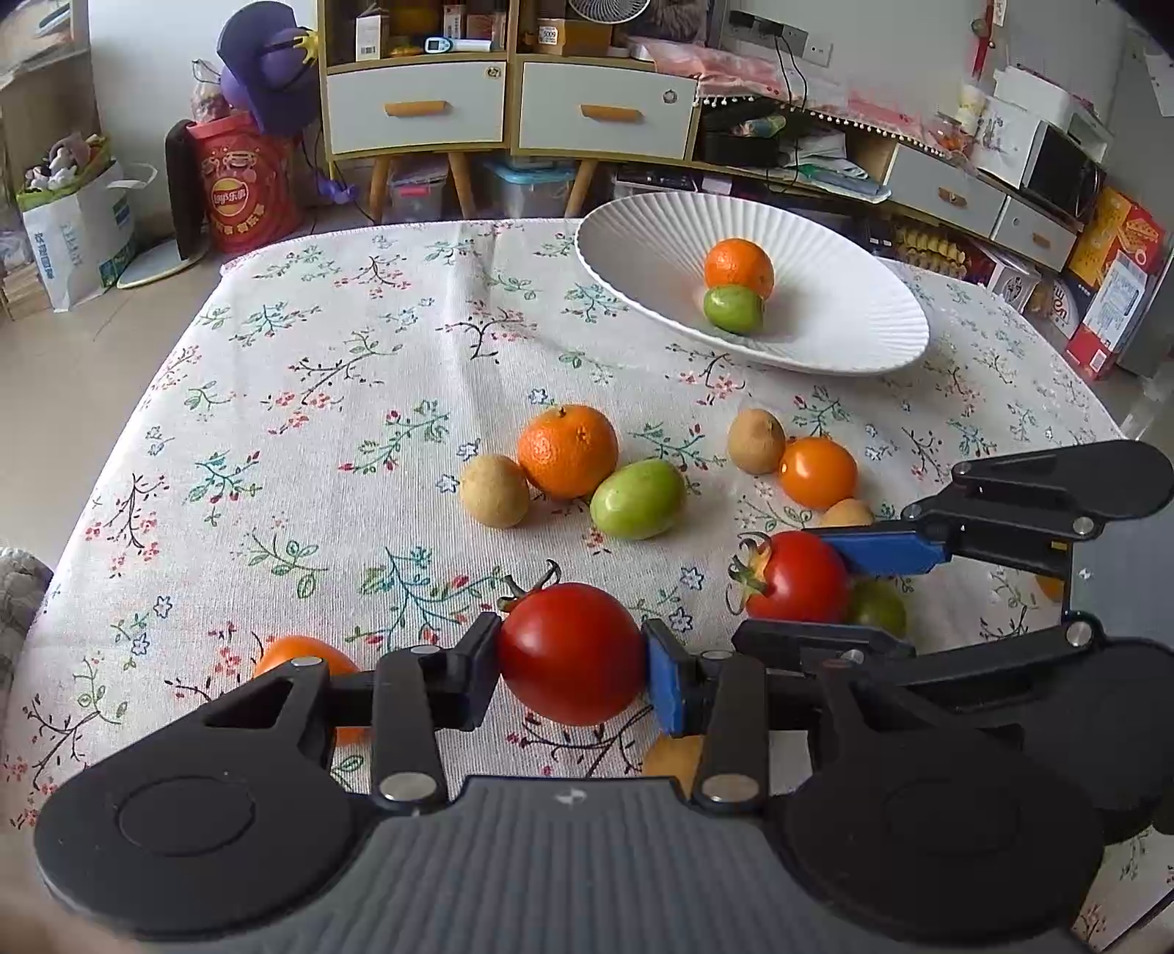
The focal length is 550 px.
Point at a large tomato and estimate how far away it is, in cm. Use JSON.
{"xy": [569, 643], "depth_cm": 12.8}
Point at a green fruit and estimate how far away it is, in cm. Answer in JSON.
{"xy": [637, 501], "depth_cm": 18.9}
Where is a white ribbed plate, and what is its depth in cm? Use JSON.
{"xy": [841, 312], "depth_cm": 29.5}
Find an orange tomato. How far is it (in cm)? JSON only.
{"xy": [817, 472], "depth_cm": 20.5}
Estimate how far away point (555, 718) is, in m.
0.133
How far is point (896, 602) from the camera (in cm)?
16.7
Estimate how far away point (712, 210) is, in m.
0.337
